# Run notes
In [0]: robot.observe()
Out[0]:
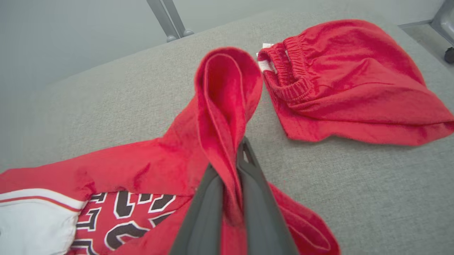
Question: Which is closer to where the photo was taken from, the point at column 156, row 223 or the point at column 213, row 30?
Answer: the point at column 156, row 223

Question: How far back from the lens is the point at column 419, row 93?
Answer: 152 mm

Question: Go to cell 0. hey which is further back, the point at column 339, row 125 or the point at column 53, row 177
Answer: the point at column 53, row 177

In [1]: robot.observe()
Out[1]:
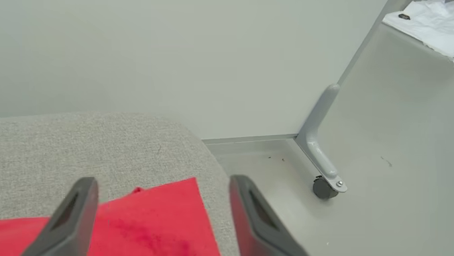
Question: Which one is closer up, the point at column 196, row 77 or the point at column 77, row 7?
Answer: the point at column 77, row 7

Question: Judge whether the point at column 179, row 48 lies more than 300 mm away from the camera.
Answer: yes

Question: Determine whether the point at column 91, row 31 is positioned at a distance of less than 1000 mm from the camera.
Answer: yes

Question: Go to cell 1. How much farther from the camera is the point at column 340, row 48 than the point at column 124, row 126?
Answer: 503 mm

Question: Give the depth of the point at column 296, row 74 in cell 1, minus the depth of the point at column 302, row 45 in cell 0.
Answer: 665 mm

